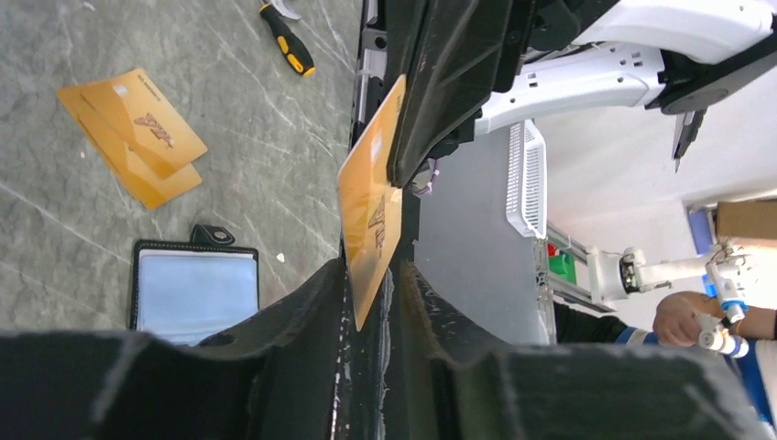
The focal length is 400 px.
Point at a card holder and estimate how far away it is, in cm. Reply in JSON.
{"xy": [195, 277], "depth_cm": 32.6}
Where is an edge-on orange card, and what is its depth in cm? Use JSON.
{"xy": [370, 199], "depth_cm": 12.5}
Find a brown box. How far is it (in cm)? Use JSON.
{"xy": [746, 228], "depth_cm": 191.0}
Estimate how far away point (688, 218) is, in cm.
207.1
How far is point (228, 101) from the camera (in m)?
0.39
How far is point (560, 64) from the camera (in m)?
0.41
